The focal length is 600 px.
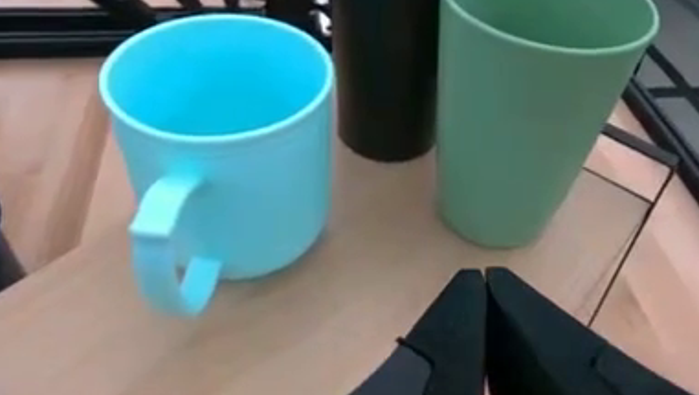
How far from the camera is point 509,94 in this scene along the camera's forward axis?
215 millimetres

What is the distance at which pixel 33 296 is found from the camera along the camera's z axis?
0.890 ft

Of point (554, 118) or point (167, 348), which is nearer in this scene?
point (554, 118)

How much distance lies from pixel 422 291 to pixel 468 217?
42mm

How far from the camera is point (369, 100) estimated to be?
30.9 centimetres

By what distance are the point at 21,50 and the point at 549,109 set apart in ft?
2.01

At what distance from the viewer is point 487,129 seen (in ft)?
0.77

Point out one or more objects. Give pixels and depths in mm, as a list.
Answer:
- black cup [391, 13]: 266 mm

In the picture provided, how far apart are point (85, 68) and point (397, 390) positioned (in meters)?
0.67

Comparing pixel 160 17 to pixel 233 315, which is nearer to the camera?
pixel 233 315

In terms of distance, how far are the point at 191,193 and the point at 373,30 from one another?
121mm

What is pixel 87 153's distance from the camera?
1.816 ft

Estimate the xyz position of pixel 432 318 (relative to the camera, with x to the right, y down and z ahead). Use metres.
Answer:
(0.011, 0.017, 0.081)

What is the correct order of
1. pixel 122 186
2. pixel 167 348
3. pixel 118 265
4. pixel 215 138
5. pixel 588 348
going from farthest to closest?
pixel 122 186, pixel 118 265, pixel 167 348, pixel 215 138, pixel 588 348

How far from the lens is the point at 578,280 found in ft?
0.91

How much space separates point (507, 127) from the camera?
0.23 m

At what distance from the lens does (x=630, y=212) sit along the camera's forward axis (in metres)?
0.31

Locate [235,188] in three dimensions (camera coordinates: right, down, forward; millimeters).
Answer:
(-40, -3, 221)
